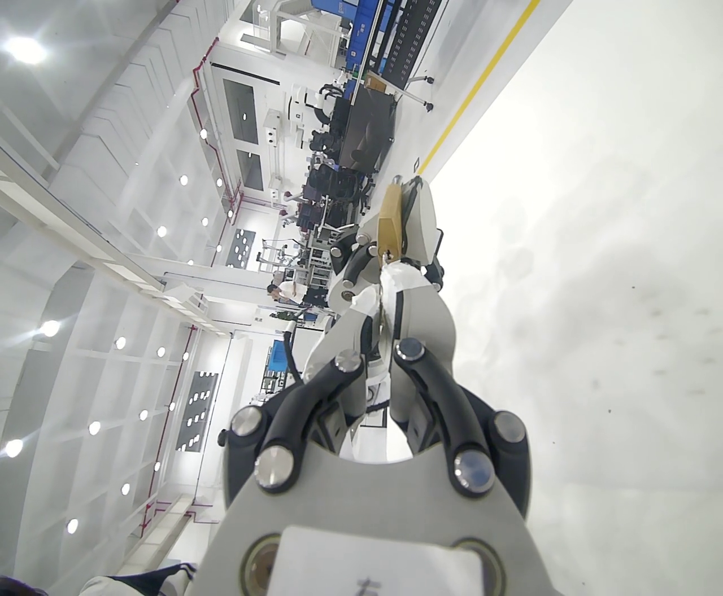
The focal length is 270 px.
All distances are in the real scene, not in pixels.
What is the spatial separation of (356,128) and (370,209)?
1201 millimetres

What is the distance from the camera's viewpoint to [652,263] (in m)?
0.188

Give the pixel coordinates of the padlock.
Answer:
(389, 221)

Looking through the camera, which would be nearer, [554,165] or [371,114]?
[554,165]

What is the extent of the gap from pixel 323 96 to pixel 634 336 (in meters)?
4.405

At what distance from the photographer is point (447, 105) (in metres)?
2.208

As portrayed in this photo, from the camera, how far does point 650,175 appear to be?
7.71 inches

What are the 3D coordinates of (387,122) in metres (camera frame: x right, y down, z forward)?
(0.296, -2.270, 3.831)

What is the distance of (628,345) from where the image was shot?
0.194 meters

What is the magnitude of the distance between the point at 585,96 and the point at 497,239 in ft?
0.568

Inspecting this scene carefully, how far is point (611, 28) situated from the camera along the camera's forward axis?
0.235 m

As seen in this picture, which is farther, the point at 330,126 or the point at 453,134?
the point at 330,126

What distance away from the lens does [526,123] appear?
34.1cm

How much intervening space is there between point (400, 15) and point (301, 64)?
3588 mm

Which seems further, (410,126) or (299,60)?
(299,60)

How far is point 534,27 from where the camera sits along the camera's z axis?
4.236 ft

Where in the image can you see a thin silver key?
(381, 326)

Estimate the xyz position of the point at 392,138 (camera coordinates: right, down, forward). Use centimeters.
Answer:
(37.2, -205.2, 385.8)

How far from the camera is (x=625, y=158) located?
21.7cm
